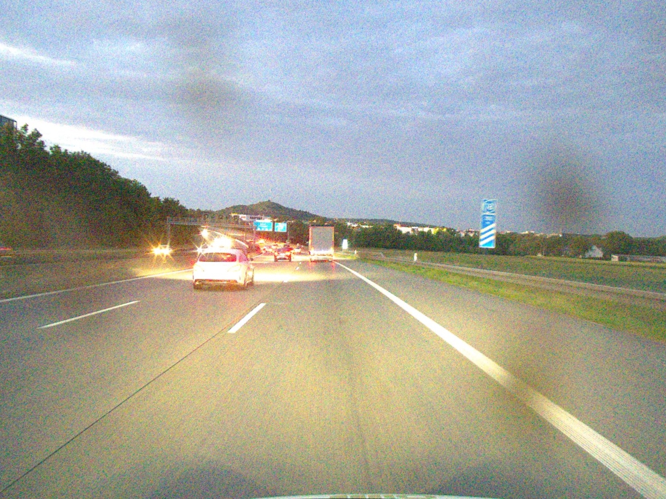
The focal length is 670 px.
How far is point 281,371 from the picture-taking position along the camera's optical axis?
8516mm

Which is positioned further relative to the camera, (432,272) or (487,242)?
(432,272)

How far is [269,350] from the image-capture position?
10.3 m

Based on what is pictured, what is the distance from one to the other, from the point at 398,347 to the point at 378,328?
2.47 m

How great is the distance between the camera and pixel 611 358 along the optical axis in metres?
9.65

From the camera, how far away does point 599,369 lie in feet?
28.4

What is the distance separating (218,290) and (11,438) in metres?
18.8

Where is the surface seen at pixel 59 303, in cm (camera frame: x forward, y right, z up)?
(1851, -745, -140)

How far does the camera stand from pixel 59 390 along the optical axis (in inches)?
285

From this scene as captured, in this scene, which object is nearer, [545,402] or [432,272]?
[545,402]

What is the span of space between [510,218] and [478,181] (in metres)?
2.24

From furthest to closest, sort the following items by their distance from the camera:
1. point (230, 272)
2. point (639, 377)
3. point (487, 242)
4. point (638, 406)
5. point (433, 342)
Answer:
point (487, 242) → point (230, 272) → point (433, 342) → point (639, 377) → point (638, 406)

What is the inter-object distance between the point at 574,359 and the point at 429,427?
14.9 ft

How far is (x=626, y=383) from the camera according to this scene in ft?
25.6

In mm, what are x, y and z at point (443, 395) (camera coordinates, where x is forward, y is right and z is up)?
(7054, 1161, -1464)

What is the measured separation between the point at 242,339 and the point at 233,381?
11.8ft

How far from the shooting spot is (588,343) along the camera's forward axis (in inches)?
440

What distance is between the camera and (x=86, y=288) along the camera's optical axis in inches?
985

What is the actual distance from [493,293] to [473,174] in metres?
9.35

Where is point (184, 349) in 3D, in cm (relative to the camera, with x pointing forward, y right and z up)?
(1011, -222, -143)

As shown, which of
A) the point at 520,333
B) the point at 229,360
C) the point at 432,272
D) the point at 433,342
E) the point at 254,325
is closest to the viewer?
the point at 229,360

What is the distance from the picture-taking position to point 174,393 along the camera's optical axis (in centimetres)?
713

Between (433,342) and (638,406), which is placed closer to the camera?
(638,406)
